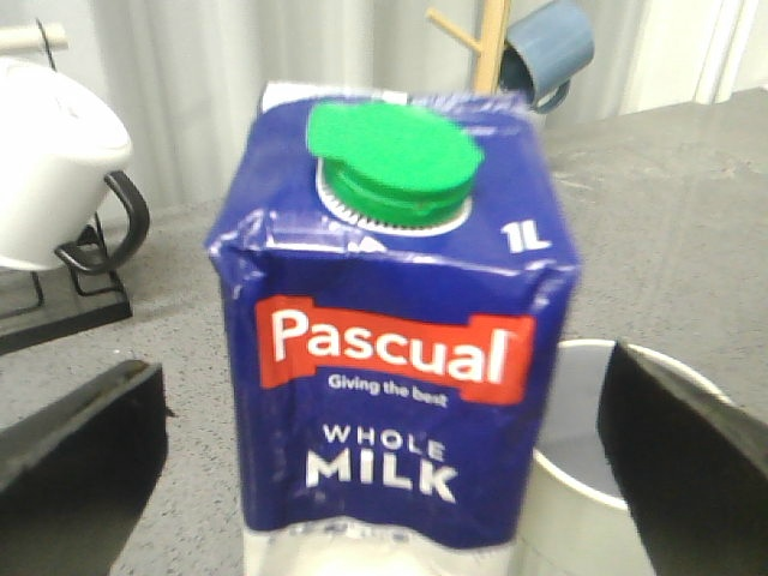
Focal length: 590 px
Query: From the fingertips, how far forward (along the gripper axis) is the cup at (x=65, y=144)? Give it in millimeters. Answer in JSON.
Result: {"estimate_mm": 221}
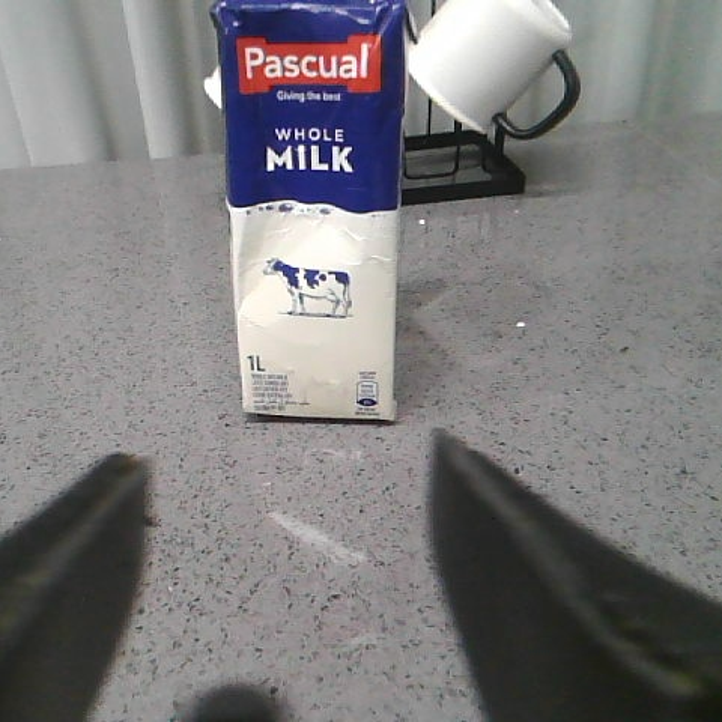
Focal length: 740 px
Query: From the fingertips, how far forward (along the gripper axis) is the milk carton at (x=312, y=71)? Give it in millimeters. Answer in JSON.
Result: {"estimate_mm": 200}
